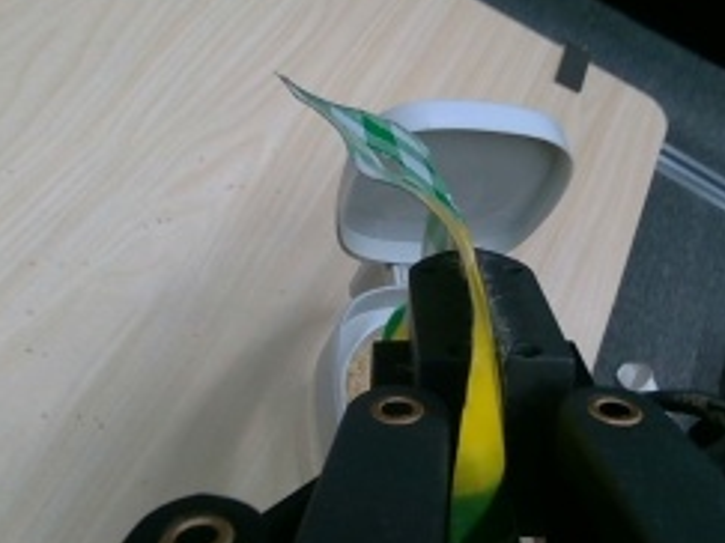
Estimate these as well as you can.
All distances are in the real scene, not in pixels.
* **pixel (541, 383) to pixel (25, 204) dist:** 13.0 inches
* **pixel (210, 413) ↔ pixel (46, 362) distance:** 3.1 inches
* **pixel (46, 362) camera depth:** 12.2 inches
